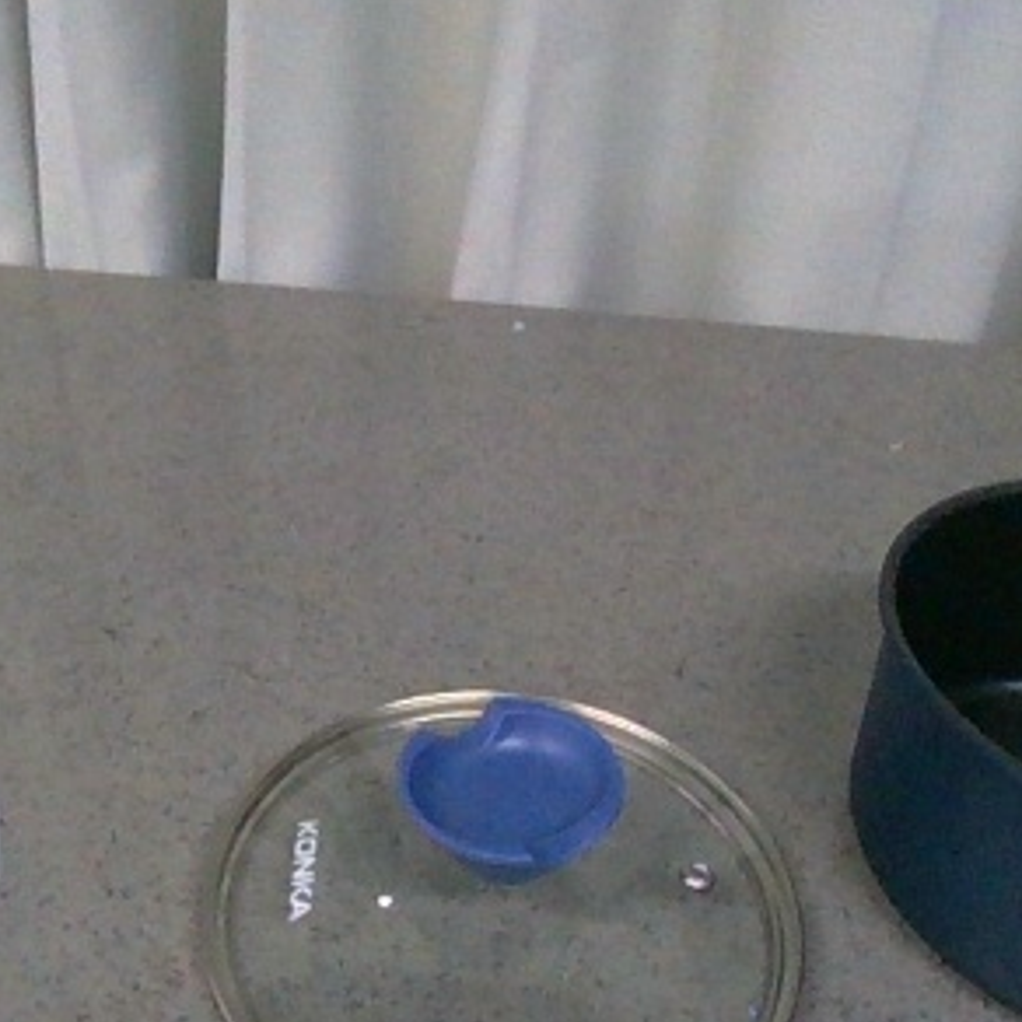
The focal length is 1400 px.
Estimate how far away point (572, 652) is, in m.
0.51
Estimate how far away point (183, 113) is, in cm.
72.8
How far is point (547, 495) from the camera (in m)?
0.59
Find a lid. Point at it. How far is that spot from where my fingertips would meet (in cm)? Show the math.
Where the fingertips would meet: pixel (532, 801), depth ≈ 10.2 cm
Lid: pixel (533, 974), depth ≈ 38.2 cm
Ahead = object depth − fingertip depth = 38.2 − 10.2 = 28.0 cm
Right of the fingertips ≈ 2.5 cm
Down from the fingertips ≈ 10.7 cm
Total distance = √(ahead² + right² + down²) = √(28.0² + 2.5² + 10.7²) = 30.1 cm
